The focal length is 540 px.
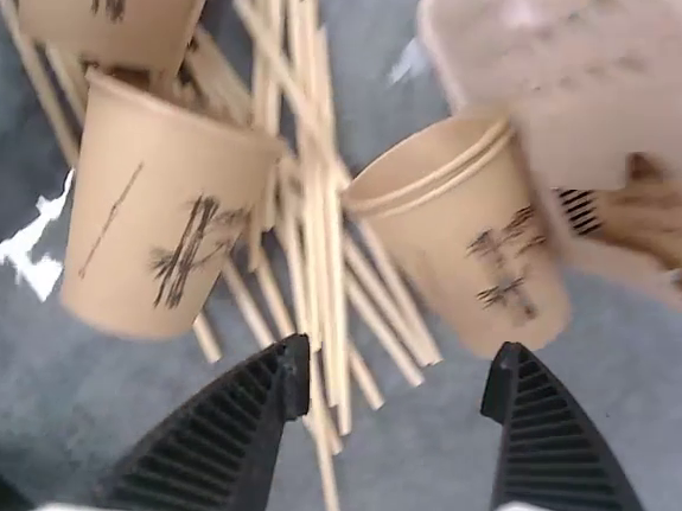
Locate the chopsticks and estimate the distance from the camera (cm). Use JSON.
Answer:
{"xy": [311, 218], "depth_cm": 26.0}

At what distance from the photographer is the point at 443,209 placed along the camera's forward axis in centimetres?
20.1

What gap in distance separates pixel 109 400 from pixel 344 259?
0.133 metres

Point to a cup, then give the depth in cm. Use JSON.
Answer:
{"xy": [164, 208], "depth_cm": 18.5}

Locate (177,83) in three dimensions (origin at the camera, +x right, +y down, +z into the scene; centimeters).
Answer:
(-7.4, -7.7, 24.2)

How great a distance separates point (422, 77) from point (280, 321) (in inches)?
5.37

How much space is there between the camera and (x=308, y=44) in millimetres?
248

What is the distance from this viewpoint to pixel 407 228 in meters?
0.208

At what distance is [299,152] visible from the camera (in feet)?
0.838

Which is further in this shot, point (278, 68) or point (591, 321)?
point (591, 321)

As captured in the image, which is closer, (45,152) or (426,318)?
(45,152)

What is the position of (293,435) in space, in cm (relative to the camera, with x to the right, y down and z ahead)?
(-2.5, 9.3, 27.8)

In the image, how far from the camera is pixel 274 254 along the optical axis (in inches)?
10.30

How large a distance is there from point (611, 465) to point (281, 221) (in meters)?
0.193

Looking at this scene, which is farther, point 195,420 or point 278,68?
point 278,68

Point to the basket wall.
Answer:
(578, 77)

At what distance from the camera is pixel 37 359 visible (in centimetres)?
25.4

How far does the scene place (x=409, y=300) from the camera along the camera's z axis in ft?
0.900

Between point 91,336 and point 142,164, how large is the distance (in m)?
0.115

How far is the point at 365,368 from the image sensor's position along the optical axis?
27.7cm
